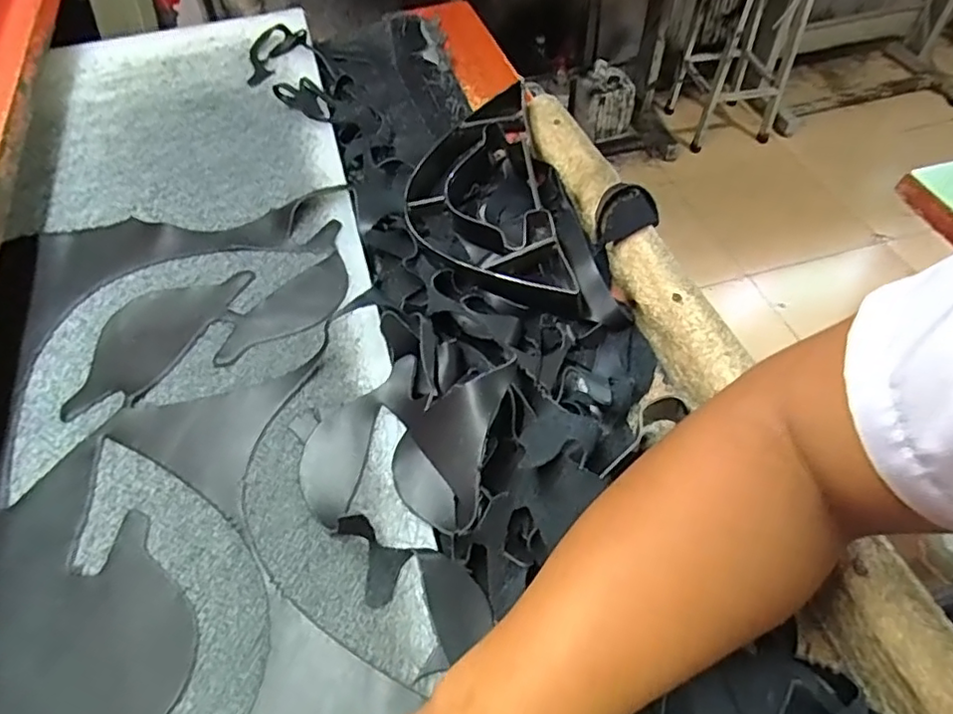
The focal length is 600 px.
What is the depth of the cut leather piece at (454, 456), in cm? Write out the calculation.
Edges: (503, 363), (457, 532)
Physical span ~ 10.7 cm
Span in the image = sqrt((503 - 457)**2 + (532 - 363)**2) = 175 px
Depth = focal length * physical span / span in the image = 600 * 10.7 / 175 = 36.7 cm
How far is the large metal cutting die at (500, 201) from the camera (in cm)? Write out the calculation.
Edges: (509, 86), (620, 327)
Physical span ~ 22.6 cm
Span in the image = sqrt((620 - 509)**2 + (327 - 86)**2) = 265 px
Depth = focal length * physical span / span in the image = 600 * 22.6 / 265 = 51.2 cm
